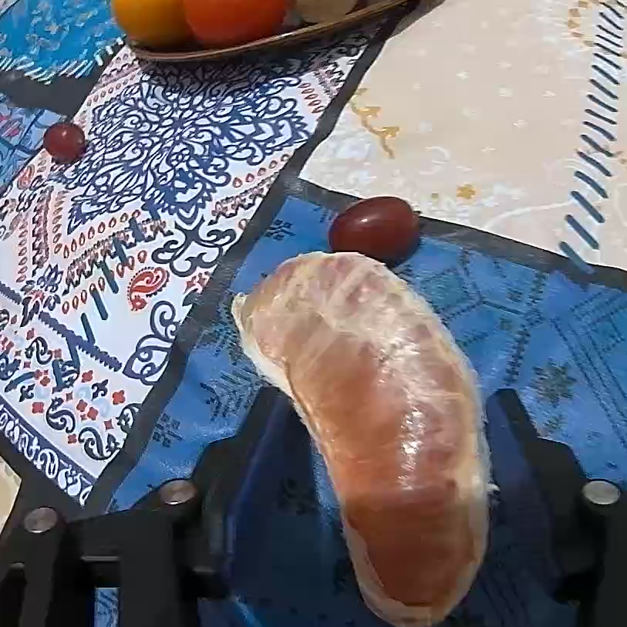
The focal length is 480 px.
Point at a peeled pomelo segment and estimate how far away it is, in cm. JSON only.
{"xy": [379, 423], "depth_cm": 10.2}
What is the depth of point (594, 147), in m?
0.16
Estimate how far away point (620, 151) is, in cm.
16.1
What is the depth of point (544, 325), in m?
0.13
